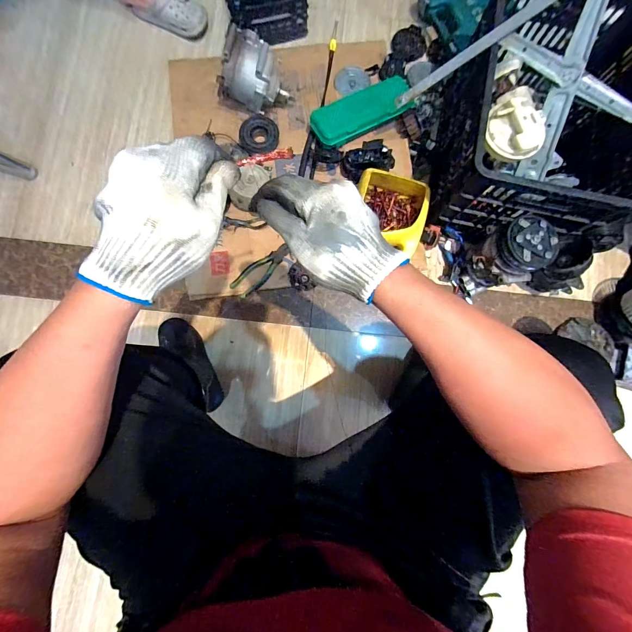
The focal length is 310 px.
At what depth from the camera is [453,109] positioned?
789 millimetres

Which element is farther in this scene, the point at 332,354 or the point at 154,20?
the point at 154,20

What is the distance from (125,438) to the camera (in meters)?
0.322

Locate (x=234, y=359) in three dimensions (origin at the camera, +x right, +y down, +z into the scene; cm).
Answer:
(-20.7, 11.1, 78.7)

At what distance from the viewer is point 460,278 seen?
0.795 m

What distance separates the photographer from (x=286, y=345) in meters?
0.795

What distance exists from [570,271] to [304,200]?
727 millimetres

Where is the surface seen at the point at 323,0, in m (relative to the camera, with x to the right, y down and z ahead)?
(0.022, -0.962, 0.949)

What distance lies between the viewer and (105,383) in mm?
244

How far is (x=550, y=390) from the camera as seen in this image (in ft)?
0.794

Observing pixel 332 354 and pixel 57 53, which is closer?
pixel 332 354

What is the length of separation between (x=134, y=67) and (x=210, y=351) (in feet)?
2.814

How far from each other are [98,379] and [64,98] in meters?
1.101

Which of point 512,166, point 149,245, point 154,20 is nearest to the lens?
point 149,245

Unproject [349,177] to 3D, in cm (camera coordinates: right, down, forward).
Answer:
(9.0, -36.7, 82.2)

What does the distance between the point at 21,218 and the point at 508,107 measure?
1.194 meters

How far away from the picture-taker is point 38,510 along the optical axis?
0.231 m

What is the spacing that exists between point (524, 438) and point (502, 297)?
2.317ft

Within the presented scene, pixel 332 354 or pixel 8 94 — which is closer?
pixel 332 354

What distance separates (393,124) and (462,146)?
27.6cm

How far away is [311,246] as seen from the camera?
0.253 m

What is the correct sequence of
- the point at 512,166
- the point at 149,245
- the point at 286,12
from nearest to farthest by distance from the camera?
the point at 149,245
the point at 512,166
the point at 286,12

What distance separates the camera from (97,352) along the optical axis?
0.223m
